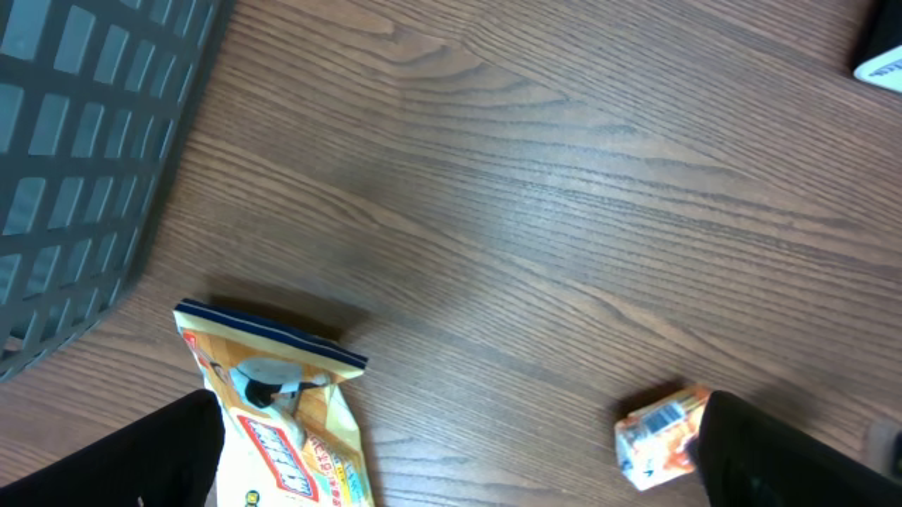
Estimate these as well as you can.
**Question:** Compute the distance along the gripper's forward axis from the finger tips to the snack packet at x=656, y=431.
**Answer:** Approx. 6.7 inches

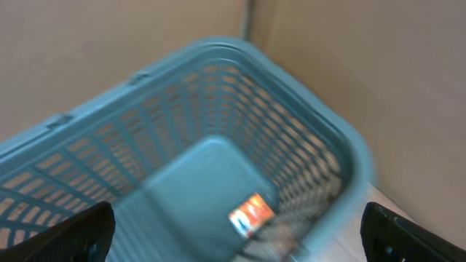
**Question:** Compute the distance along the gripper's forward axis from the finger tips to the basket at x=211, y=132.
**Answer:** Approx. 15.8 inches

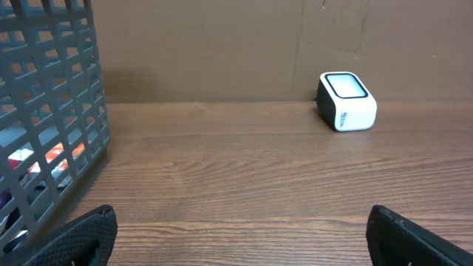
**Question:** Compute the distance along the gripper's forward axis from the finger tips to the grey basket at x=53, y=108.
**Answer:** Approx. 6.0 inches

